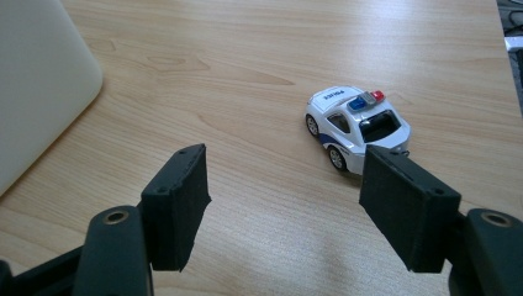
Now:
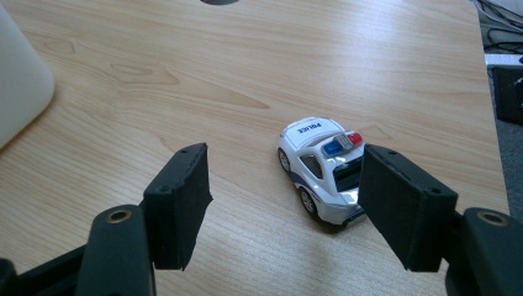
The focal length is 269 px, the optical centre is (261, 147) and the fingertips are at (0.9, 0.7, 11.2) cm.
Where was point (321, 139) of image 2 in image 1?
[346, 100]
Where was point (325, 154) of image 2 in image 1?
[350, 110]
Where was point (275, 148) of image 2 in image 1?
[303, 117]
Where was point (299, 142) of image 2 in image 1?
[325, 106]
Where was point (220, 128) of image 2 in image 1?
[250, 104]
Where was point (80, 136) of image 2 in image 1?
[128, 118]
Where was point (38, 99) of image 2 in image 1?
[90, 90]
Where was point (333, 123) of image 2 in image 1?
[355, 90]
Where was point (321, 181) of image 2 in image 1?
[348, 135]
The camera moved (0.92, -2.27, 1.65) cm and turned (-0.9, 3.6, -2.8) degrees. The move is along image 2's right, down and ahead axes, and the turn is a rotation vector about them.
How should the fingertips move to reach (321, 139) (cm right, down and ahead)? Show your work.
Same point in image 1: (346, 100)
Lens distortion: small
With the camera's turn undone = (346, 100) rotated by (0.9, -3.6, 2.8) degrees = (330, 100)
Disparity in y = 100 - 139 = -39 px
Pixels from centre = 100 - 147 = -47 px
Depth = (focal length * move down - pixels from centre * move ahead) / disparity = (269 * (-2.27) - (-47) * 1.65) / (-39) = (-610.63 - (-77.55)) / (-39) = -533.08 / (-39) = 13.7 cm
Right of the camera = (x - centre x) * depth / focal length = (321 - 261) * 13.7 / 269 = 3.1 cm
Down from the camera = (y - centre y) * depth / focal length = (139 - 147) * 13.7 / 269 = -0.4 cm
From the fingertips = (right, down, depth) - fingertips = (3.1, -0.4, 13.7) - (0.9, 0.7, 11.2) = (2.2, -1.1, 2.5) cm
If I closed now, would that point be between the fingertips? no
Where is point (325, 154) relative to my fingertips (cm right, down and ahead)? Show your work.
Same point in image 1: (350, 110)
Lens distortion: small
With the camera's turn undone = (350, 110) rotated by (0.9, -3.6, 2.8) degrees = (334, 110)
Disparity in y = 110 - 154 = -44 px
Pixels from centre = 110 - 147 = -37 px
Depth = (focal length * move down - pixels from centre * move ahead) / disparity = (269 * (-2.27) - (-37) * 1.65) / (-44) = (-610.63 - (-61.05)) / (-44) = -549.58 / (-44) = 12.5 cm
Right of the camera = (x - centre x) * depth / focal length = (325 - 261) * 12.5 / 269 = 3.0 cm
Down from the camera = (y - centre y) * depth / focal length = (154 - 147) * 12.5 / 269 = 0.3 cm
From the fingertips = (right, down, depth) - fingertips = (3.0, 0.3, 12.5) - (0.9, 0.7, 11.2) = (2.1, -0.4, 1.3) cm
If I closed now, would that point be between the fingertips? maybe
